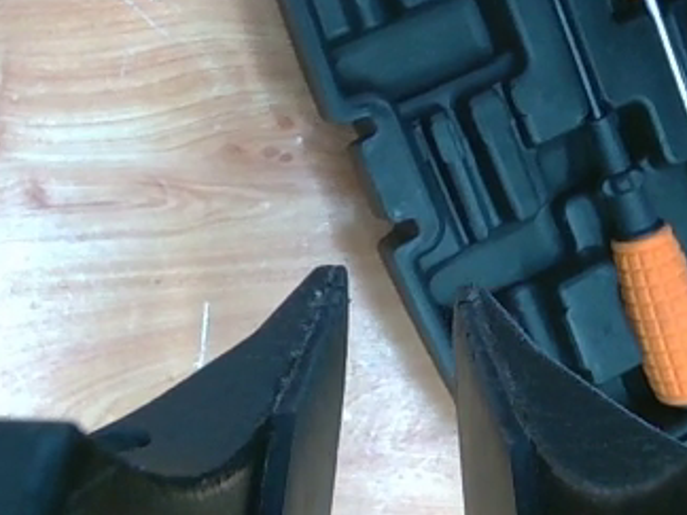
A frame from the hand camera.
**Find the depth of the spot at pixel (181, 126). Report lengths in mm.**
259 mm.

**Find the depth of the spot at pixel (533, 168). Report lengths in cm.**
27.0 cm.

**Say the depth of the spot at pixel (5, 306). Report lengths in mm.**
253 mm.

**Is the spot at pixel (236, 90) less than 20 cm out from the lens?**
No.

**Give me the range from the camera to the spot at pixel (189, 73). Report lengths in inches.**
10.1 in.

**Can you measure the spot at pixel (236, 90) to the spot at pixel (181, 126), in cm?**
2.1 cm.

